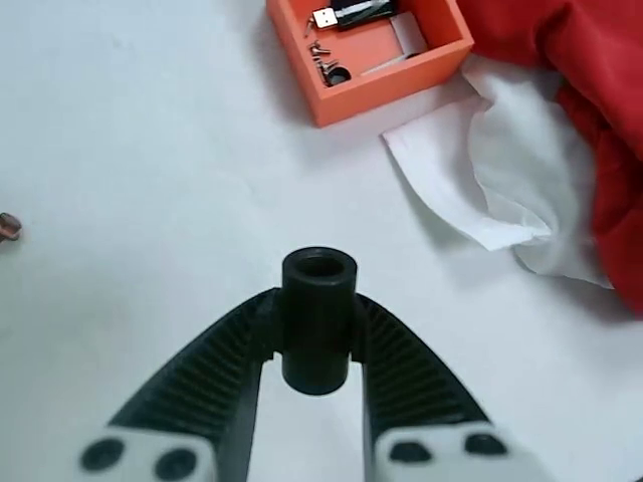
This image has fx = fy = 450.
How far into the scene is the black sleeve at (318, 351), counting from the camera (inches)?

5.2 inches

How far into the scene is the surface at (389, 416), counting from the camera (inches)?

3.4 inches

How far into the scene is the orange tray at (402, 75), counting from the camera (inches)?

10.8 inches

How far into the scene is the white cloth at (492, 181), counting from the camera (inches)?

11.2 inches

